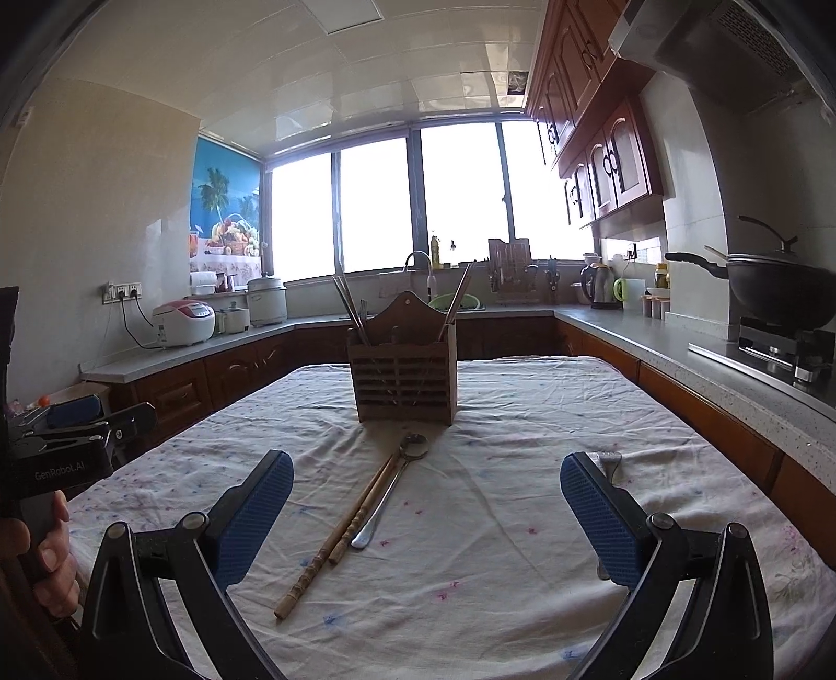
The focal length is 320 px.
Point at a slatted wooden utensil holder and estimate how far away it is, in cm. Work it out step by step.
Pixel: (405, 378)
Endpoints: (402, 293), (402, 420)
Apparent size = 420 - 293 = 127 px
True size ~ 19.3 cm
Distance = focal length * true size / apparent size = 320 * 19.3 / 127 = 48.6 cm
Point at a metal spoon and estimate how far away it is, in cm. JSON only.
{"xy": [367, 532], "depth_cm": 23.7}
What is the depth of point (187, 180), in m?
1.36
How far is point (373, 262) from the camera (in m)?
2.40
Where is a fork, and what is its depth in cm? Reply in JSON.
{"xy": [607, 459], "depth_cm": 28.8}
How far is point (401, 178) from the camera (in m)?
2.22
